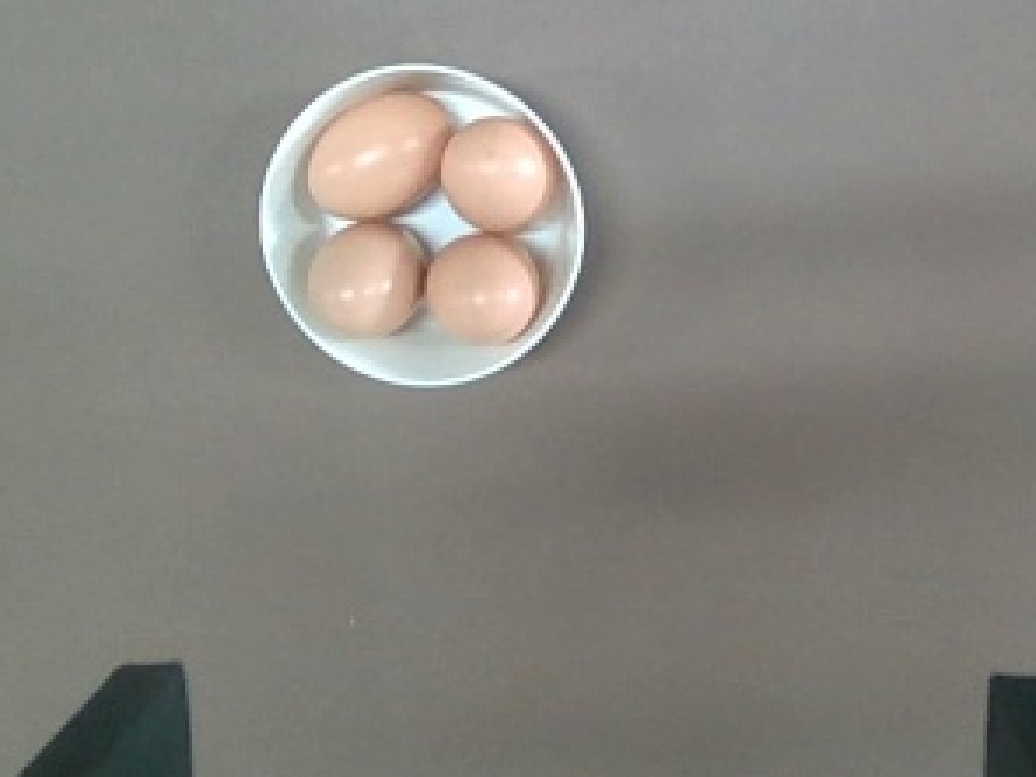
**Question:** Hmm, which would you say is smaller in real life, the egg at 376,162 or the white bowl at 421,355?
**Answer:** The egg.

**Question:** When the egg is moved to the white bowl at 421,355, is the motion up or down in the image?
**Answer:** Down.

